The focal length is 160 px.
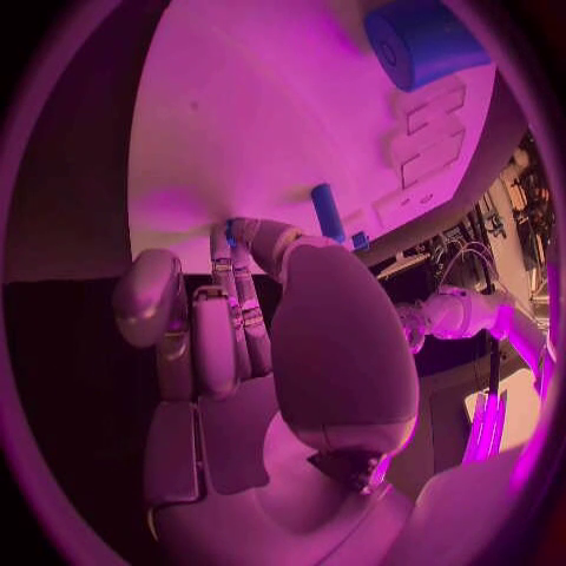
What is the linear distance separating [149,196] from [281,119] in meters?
0.090

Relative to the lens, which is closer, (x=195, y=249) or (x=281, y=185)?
(x=281, y=185)

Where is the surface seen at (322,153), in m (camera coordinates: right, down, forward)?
(0.030, -0.073, 0.096)

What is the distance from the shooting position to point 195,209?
0.106 m

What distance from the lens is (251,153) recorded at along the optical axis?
0.083 m

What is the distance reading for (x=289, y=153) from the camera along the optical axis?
9.1 cm

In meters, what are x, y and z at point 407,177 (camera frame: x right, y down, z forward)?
(0.113, -0.074, 0.102)

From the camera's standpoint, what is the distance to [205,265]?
0.203 metres

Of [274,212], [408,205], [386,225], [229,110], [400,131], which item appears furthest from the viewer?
[386,225]

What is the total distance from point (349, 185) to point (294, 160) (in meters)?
0.069

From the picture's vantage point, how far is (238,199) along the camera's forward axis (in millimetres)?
115

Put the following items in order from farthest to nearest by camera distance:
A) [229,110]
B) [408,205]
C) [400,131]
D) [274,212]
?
[408,205] → [274,212] → [400,131] → [229,110]

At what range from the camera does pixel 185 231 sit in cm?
12.4

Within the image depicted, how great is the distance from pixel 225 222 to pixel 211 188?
3.8 centimetres

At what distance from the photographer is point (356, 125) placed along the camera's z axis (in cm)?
7.8

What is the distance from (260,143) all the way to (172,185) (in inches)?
2.29

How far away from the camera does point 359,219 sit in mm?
197

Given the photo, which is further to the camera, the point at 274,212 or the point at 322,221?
the point at 274,212

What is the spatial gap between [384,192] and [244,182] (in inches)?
6.35

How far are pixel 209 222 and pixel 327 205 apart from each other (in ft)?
0.317

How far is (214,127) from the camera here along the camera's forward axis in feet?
0.203

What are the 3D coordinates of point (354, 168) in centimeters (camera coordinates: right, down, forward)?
(6.4, -7.8, 11.4)

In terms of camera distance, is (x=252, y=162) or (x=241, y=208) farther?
(x=241, y=208)
